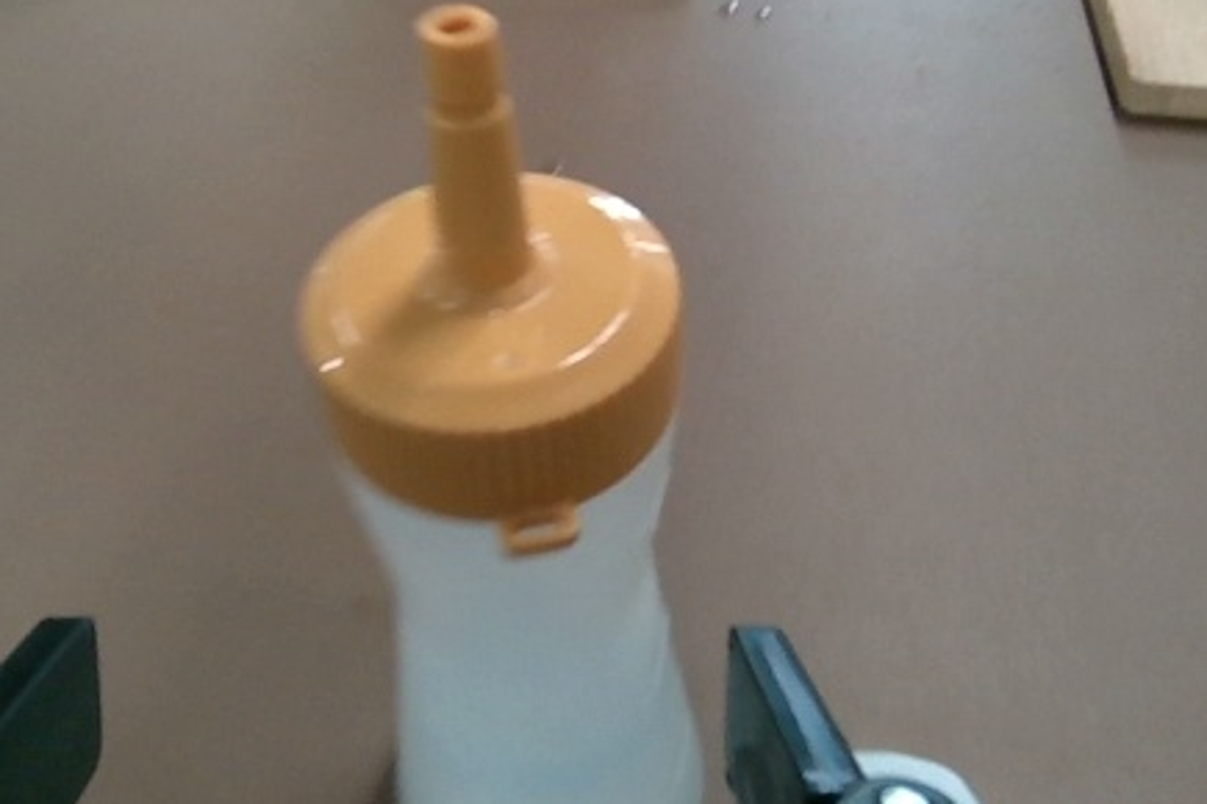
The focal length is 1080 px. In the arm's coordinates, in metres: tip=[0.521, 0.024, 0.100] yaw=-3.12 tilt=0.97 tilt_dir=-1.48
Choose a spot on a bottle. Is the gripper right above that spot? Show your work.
Bottle: at (495, 314)
Where the gripper would land: (461, 780)
Offset right in the image ≈ 0.016 m
Offset up in the image ≈ 0.018 m
Image right, in the arm's axes = (cos(yaw), sin(yaw)) = (cos(-3.12), sin(-3.12)) = (-1.000, -0.022)
Image up, in the arm's axes = (-sin(yaw), cos(yaw)) = (0.022, -1.000)
Move = offset right · image right + offset up · image up = 0.016 · (-1.000, -0.022) + 0.018 · (0.022, -1.000) = (-0.016, -0.018) m
Goal = tip + move = (0.521, 0.024) + (-0.016, -0.018) = (0.505, 0.006) m
Length of the move = √((-0.016)² + (-0.018)²) = 0.024 m
Lined up (within 0.02 m)? 0.024 ≥ 0.02, so no
